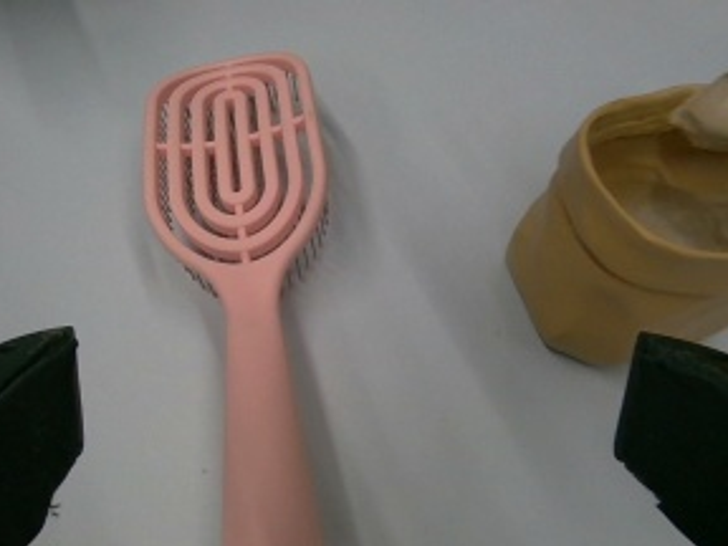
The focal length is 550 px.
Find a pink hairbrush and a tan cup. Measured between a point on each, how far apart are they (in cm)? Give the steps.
Pink hairbrush: at (236, 170), depth ≈ 22.3 cm
Tan cup: at (688, 256), depth ≈ 14.6 cm
Gap in the image plane ≈ 13.5 cm
Depth gap = 22.3 - 14.6 = 7.7 cm
Straight-line distance = √(gap in the image plane² + depth gap²) = √(13.5² + 7.7²) = 15.5 cm
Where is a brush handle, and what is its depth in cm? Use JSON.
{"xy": [271, 537], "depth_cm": 15.3}
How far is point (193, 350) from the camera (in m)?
0.220
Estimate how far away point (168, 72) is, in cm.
29.5
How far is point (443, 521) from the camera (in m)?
0.188
